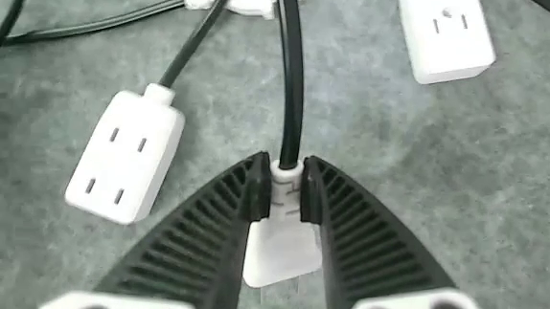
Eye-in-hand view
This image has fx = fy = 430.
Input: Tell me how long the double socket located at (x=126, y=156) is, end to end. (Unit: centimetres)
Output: 5.7
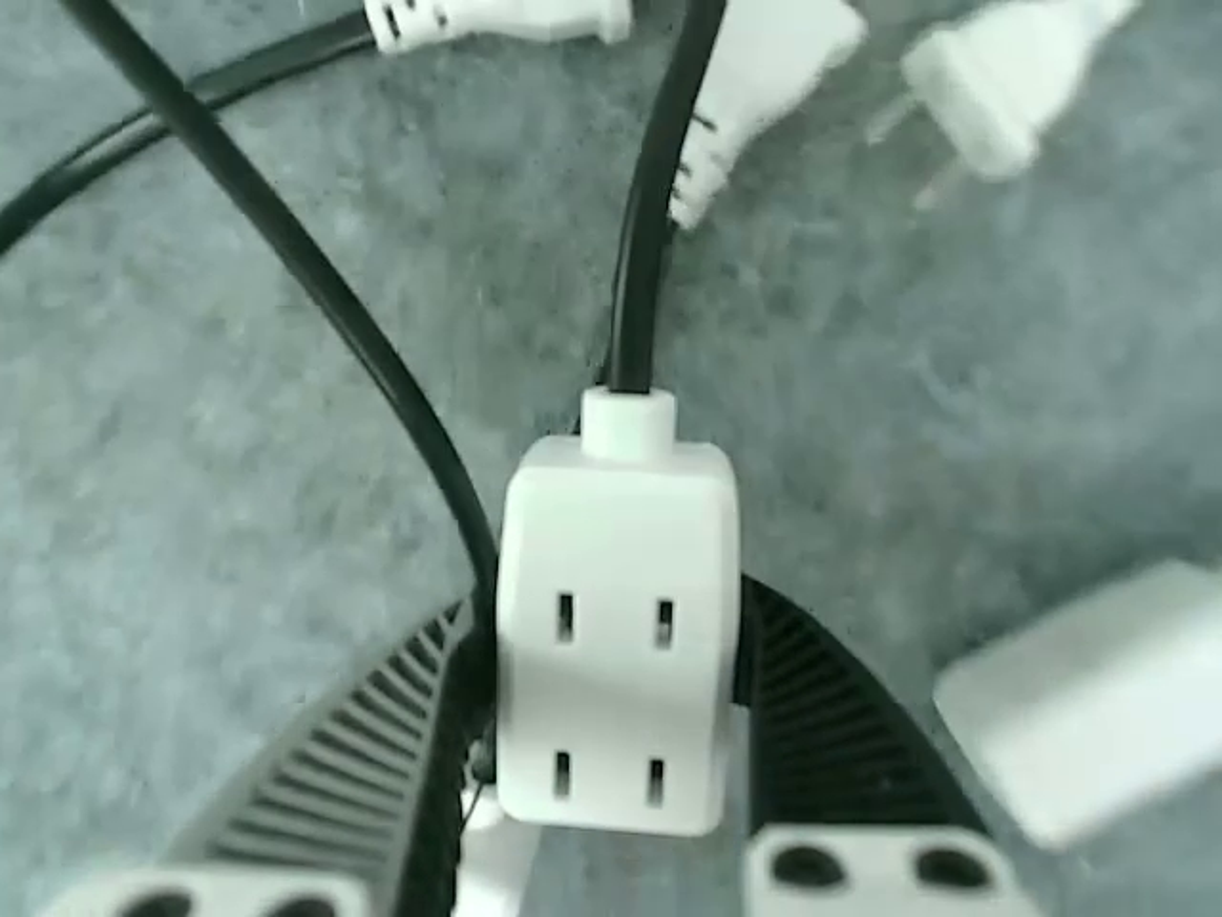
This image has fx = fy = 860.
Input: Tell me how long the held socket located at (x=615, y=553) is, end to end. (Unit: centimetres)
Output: 5.6
